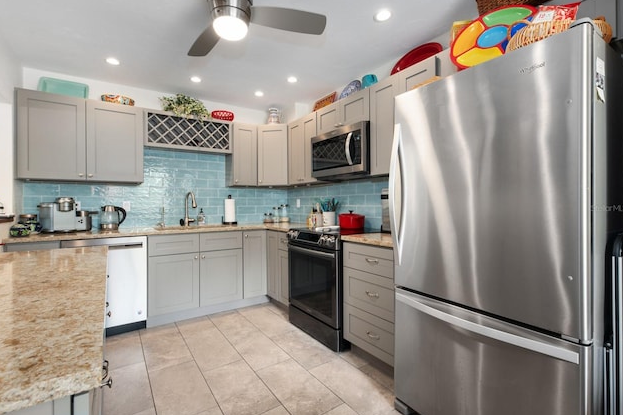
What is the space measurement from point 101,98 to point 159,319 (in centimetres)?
235

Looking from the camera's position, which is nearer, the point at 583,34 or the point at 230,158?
the point at 583,34

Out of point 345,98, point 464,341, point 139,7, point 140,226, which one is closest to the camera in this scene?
point 464,341

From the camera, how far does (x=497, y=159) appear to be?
125 centimetres

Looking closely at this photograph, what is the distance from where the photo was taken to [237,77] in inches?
125

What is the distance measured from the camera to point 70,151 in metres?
2.89

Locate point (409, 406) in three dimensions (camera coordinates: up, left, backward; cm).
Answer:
(-110, -54, -169)

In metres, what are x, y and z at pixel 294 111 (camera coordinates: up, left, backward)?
(1.29, 0.23, -4.07)

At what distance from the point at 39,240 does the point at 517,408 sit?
10.9 ft

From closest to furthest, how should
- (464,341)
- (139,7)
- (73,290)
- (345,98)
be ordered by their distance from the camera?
(73,290), (464,341), (139,7), (345,98)

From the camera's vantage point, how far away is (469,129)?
1342 mm

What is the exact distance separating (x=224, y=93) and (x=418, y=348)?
333cm

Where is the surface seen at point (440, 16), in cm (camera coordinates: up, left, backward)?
(136, -92, -218)

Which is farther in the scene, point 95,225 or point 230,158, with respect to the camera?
point 230,158

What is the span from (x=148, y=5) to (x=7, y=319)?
2076mm

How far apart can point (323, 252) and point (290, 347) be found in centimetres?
84

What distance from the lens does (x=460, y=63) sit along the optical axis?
1.80 meters

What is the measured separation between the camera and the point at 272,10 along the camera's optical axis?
178 centimetres

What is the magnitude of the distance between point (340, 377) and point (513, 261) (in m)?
1.45

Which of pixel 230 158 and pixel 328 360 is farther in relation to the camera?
pixel 230 158

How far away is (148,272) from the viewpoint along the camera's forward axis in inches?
116

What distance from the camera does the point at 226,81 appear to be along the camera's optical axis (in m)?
3.27

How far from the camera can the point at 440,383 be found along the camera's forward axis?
1491mm
